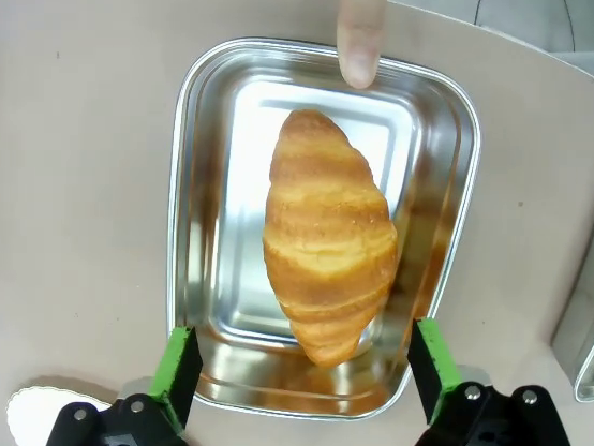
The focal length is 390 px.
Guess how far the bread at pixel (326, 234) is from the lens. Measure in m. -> Looks like 0.16 m.
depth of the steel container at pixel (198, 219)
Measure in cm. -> Depth: 20 cm.
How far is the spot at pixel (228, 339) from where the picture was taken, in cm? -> It's roughly 24 cm from the lens.
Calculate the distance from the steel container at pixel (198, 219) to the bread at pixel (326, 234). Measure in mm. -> Around 73 mm.
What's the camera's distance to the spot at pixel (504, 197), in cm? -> Its depth is about 21 cm.
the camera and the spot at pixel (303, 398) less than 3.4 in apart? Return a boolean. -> false
